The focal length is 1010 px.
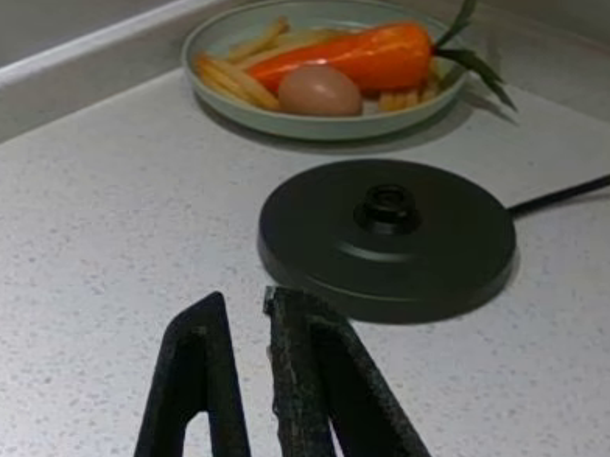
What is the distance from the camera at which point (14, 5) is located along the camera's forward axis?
635 millimetres

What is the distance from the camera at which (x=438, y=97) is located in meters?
0.662

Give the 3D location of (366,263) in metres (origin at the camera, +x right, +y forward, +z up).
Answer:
(0.029, 0.537, -0.020)

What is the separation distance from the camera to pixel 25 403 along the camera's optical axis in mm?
452

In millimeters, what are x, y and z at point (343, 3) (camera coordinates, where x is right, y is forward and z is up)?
(24, 779, 163)

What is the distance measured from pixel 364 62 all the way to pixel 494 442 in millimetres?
309

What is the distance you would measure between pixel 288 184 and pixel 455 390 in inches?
6.95

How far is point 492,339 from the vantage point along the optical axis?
509 mm

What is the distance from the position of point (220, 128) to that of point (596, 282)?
257mm

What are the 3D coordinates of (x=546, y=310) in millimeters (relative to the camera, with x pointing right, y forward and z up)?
(120, 530, -43)

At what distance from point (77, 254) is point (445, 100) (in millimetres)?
264

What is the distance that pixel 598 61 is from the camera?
684mm

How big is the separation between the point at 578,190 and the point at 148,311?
0.867ft

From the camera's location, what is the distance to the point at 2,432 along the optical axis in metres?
0.436

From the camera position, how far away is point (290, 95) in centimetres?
66.4

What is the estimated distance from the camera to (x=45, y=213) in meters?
0.583

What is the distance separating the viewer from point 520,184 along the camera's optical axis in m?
0.631
